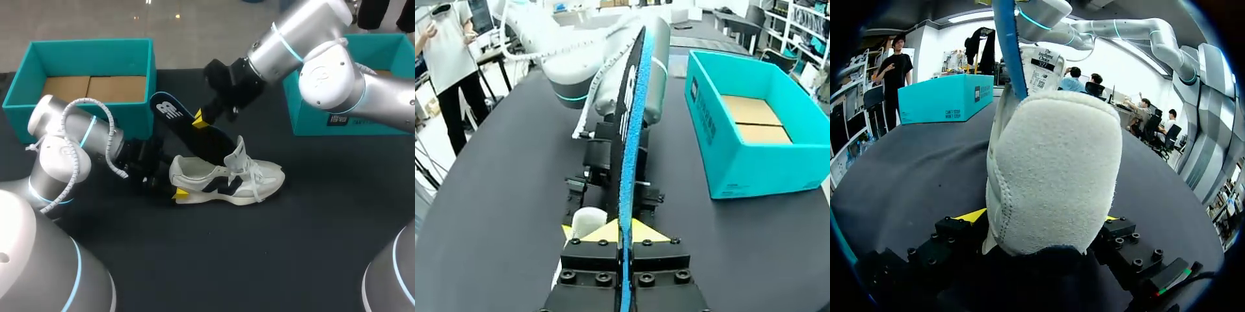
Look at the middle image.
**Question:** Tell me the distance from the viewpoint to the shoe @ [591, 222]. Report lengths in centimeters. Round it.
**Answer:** ~20cm

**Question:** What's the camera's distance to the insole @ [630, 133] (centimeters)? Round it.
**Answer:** ~9cm

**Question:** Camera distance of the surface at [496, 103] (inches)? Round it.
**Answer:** ~83in

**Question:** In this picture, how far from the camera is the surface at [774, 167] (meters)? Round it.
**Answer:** ~0.24m

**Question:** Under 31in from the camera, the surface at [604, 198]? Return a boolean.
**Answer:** True

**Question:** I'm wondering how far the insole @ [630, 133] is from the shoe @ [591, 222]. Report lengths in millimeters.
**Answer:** ~140mm

